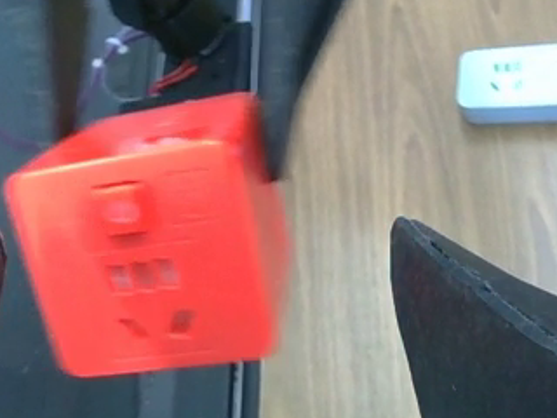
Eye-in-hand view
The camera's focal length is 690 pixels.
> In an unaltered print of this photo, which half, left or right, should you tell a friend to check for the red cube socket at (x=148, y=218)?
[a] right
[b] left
b
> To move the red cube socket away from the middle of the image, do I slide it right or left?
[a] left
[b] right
a
